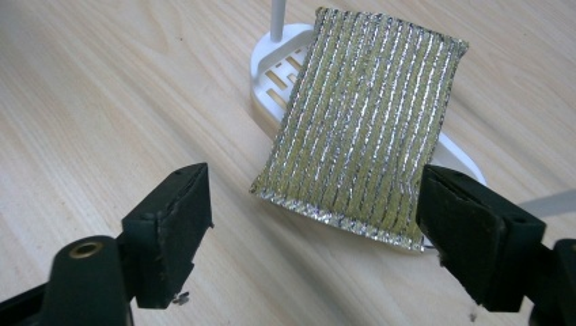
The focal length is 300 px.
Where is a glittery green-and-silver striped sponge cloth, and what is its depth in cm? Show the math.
Location: (355, 143)
Endpoints: (334, 224), (402, 20)
Size in pixels = sqrt((402 - 334)^2 + (224 - 20)^2) = 215 px
Real size: about 12.0 cm
Distance = focal length * real size / size in pixels = 300 * 12.0 / 215 = 16.7 cm
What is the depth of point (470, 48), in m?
0.234
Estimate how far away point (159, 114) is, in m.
0.189
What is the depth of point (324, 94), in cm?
16.4
